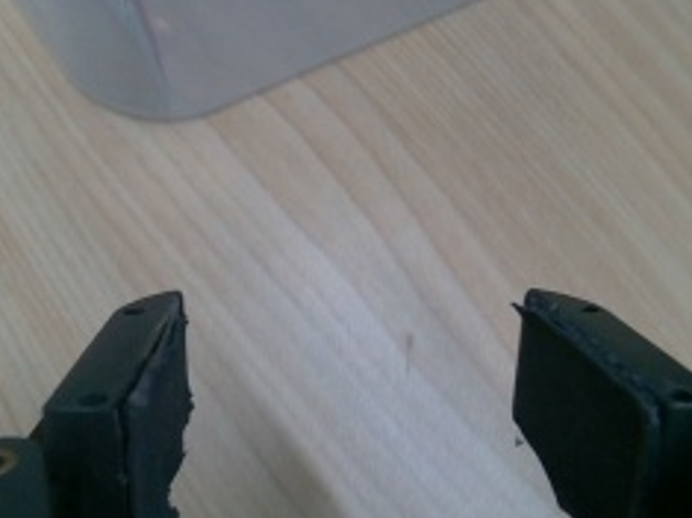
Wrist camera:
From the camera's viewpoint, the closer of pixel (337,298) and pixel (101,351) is pixel (101,351).
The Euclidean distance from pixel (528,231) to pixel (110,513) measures 14.6 cm.
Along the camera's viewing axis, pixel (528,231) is 18.6 cm out.
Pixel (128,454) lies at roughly 6.7 cm from the camera.
